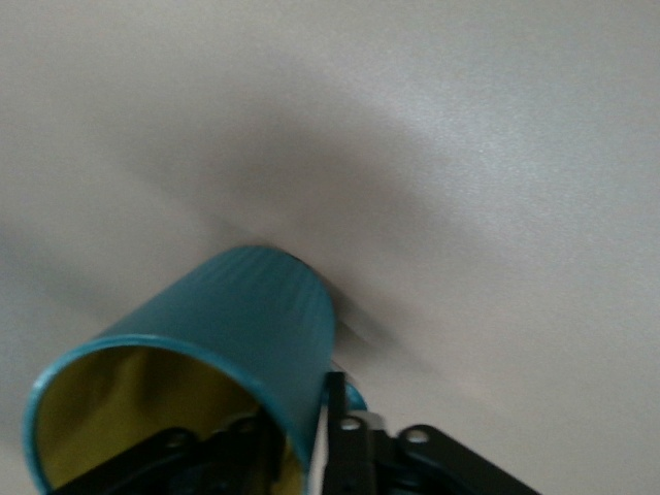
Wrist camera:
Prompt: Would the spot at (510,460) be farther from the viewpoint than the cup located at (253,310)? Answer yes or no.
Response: Yes.

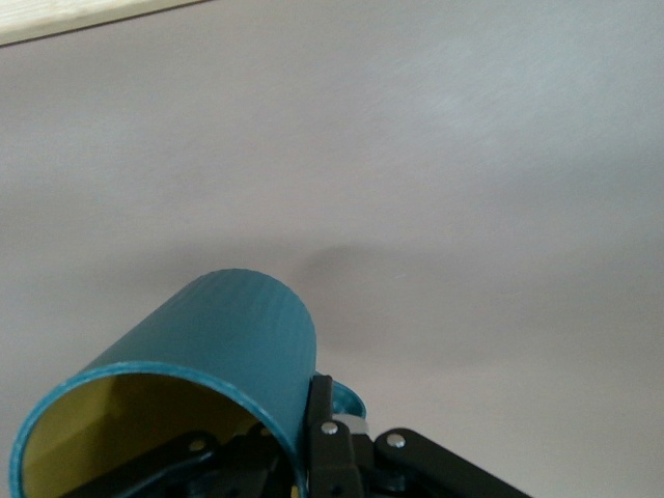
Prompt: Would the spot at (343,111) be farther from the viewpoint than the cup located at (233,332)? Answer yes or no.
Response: Yes.

